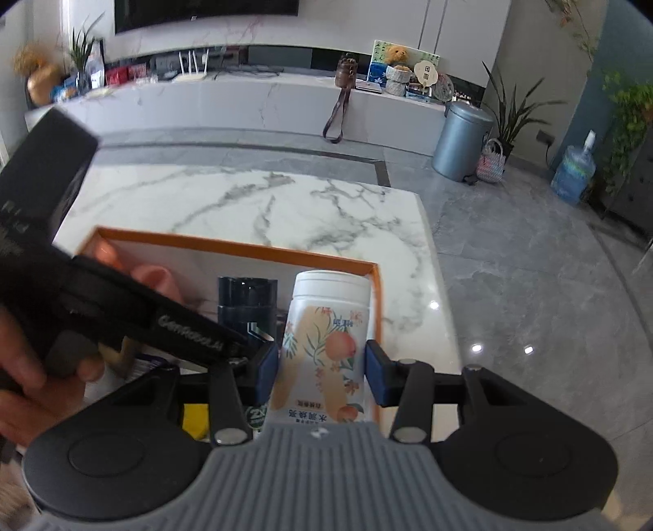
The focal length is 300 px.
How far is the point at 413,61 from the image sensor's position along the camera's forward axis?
1.33 metres

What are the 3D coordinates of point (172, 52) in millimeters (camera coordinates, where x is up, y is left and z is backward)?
(1365, 921, -1329)

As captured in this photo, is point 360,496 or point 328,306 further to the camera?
point 328,306

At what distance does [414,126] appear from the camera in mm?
1452

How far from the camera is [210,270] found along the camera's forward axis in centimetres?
29.3

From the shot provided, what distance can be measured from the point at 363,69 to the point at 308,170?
31.02 inches

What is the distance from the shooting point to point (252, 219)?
0.43 metres

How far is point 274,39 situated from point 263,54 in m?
0.14

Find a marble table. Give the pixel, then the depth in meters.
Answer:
(253,204), 0.456 meters

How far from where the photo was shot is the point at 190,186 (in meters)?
0.47

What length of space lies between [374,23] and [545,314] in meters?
1.63

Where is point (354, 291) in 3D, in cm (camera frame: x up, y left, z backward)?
(-0.7, -1.3, -12.8)

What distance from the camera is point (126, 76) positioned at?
1.39 meters

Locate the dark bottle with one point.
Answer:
(247,304)

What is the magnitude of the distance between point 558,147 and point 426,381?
7.953 feet

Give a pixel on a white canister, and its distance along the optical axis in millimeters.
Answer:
[327, 347], 119 millimeters

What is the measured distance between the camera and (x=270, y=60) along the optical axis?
146.2 cm

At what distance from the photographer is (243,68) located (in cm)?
144.7

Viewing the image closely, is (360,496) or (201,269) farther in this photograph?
(201,269)

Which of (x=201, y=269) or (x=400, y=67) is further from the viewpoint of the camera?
(x=400, y=67)
